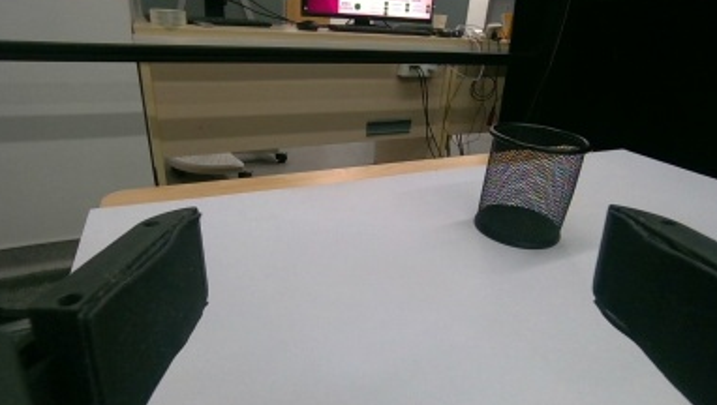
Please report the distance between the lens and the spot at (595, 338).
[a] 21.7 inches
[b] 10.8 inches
b
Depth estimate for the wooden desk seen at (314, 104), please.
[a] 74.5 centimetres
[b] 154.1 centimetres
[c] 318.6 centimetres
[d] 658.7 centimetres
b
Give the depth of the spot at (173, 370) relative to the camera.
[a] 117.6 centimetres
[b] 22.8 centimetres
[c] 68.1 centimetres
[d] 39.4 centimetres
b
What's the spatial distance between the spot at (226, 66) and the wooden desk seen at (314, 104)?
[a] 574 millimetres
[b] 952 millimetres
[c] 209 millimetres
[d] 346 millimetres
d
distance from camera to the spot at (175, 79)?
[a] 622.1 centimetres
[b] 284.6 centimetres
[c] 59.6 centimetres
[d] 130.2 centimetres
d
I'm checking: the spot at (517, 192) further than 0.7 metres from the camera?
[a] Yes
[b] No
b
